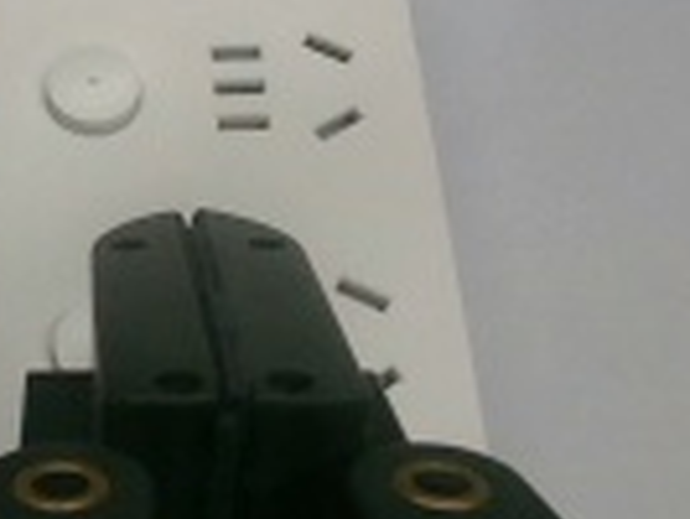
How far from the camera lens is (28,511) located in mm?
71

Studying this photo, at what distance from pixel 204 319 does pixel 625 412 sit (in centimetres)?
12.0

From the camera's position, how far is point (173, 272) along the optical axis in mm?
107

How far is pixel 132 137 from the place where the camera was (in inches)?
6.88

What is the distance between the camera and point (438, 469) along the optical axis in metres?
0.082

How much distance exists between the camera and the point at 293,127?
0.593ft

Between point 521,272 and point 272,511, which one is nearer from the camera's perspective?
point 272,511

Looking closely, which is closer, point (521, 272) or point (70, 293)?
point (70, 293)

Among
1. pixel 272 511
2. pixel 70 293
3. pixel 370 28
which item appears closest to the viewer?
pixel 272 511

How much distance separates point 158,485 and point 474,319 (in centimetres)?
12.6

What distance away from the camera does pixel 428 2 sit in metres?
0.236

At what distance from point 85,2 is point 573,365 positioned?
10.3cm

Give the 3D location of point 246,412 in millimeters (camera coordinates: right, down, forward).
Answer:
(-7, 11, 84)

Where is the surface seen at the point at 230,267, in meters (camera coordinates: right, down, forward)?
(-0.011, 0.001, 0.108)

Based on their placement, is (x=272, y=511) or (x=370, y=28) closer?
(x=272, y=511)

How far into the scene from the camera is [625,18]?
0.797 feet

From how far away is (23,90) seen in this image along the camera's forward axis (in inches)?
6.91

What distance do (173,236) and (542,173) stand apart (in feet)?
0.380

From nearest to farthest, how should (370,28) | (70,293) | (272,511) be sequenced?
(272,511) → (70,293) → (370,28)

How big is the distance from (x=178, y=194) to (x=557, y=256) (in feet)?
0.248

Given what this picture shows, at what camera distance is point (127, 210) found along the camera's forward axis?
0.168 meters

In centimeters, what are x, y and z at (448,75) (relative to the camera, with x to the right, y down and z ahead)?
(1.8, -3.5, 22.9)

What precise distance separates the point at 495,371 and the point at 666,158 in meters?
0.057
